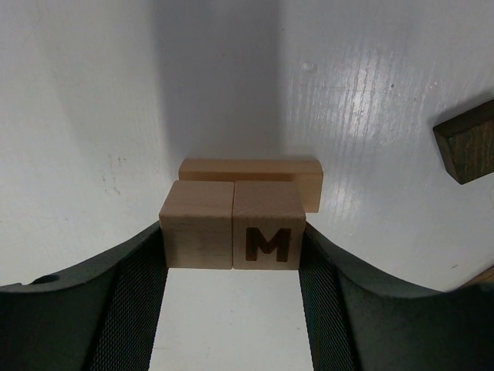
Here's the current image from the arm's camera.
If a divider were set up midway between the dark block at (465,137) and the light wood block at (196,210), which compartment would the dark block at (465,137) end up in, from the camera's view: right or left? Answer: right
To move the light wood block at (196,210) onto the spot of the dark block at (465,137) by the shortest path, which way does it go in the image, left or right? Answer: right
